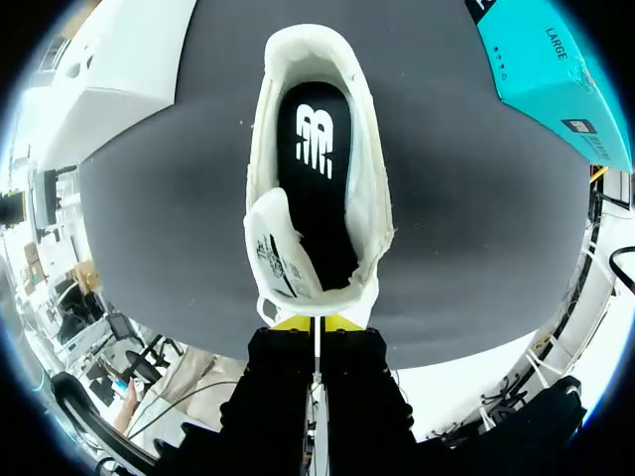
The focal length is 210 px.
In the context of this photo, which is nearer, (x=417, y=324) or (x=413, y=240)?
(x=413, y=240)

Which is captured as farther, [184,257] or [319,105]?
[184,257]

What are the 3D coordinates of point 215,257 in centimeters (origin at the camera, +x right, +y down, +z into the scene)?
(-12.8, 2.9, 23.7)

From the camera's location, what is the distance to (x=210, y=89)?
176mm

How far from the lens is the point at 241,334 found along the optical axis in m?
0.275

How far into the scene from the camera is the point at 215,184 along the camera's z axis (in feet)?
0.690

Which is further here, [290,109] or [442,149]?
[442,149]

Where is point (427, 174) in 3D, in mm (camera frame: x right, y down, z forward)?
(109, -61, 188)

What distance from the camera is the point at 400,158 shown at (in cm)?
18.6

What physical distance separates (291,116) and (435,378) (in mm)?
2040

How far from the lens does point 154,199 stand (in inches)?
8.79

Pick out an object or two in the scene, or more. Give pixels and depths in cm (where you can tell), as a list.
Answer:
- black insole (315, 149): 15.8 cm
- shoe (371, 188)
- raised tongue (273, 249)

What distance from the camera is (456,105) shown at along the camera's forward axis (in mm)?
160

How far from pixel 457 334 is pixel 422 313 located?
3.82 inches

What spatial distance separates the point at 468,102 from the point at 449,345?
0.344m

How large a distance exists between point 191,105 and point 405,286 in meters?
0.335

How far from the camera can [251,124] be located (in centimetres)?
18.8

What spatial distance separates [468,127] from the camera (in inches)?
6.51
